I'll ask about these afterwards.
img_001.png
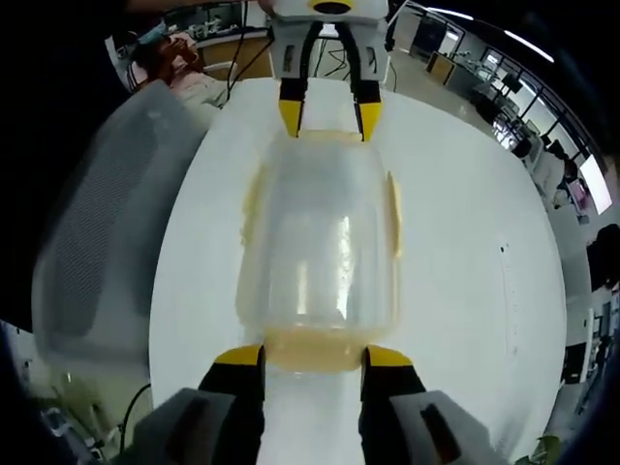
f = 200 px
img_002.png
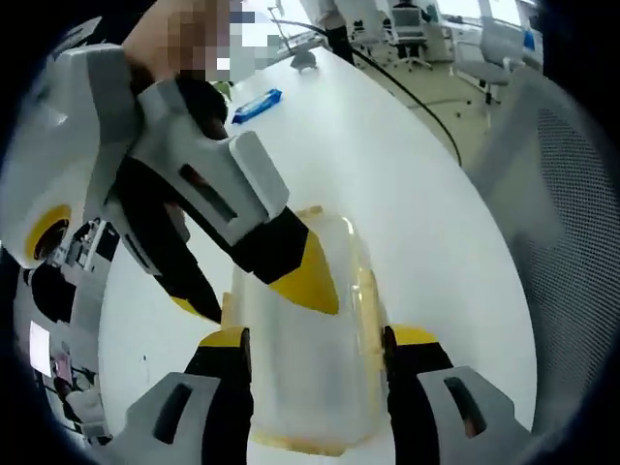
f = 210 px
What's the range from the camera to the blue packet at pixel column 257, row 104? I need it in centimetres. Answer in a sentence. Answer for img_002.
It's about 54.1 centimeters away.

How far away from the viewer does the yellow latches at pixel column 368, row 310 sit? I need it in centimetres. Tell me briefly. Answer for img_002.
11.2 centimeters.

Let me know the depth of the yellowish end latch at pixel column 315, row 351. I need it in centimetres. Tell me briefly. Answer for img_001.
Somewhere near 11.5 centimeters.

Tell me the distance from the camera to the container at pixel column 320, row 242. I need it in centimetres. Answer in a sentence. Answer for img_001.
It's 19.8 centimeters away.

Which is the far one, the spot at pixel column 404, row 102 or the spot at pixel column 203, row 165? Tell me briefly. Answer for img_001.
Farther: the spot at pixel column 404, row 102

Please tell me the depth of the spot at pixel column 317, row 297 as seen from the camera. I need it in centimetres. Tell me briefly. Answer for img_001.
Approximately 18.2 centimeters.

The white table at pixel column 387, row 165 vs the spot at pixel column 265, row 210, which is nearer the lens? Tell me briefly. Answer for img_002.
The spot at pixel column 265, row 210.

